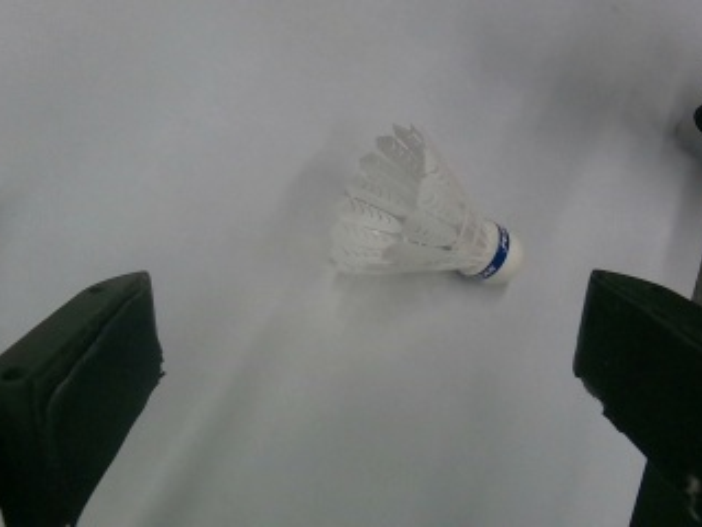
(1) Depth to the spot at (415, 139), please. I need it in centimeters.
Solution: 18.9 centimeters
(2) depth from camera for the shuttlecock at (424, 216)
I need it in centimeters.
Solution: 16.9 centimeters
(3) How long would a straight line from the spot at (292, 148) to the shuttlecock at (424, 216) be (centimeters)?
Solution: 8.6 centimeters
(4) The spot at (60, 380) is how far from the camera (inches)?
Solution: 2.5 inches
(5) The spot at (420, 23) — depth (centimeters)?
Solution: 28.2 centimeters
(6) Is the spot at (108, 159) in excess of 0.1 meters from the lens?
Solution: yes
